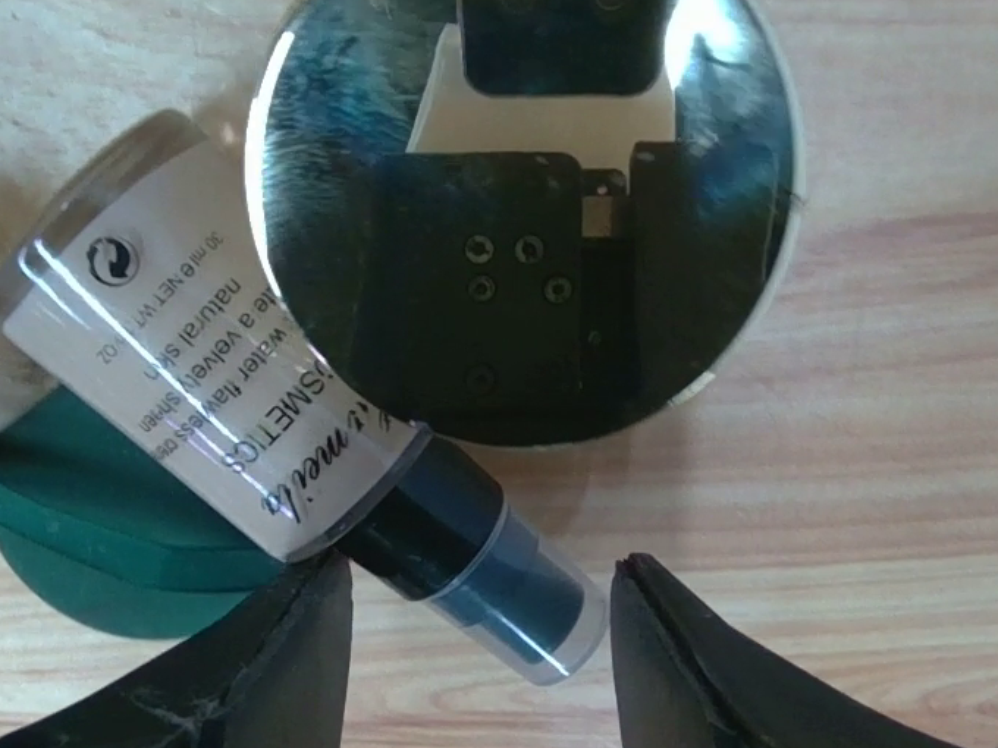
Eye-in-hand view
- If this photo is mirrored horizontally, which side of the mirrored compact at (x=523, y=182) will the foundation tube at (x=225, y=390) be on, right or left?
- Right.
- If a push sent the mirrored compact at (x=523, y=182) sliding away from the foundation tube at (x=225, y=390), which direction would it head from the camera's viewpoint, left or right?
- Right.
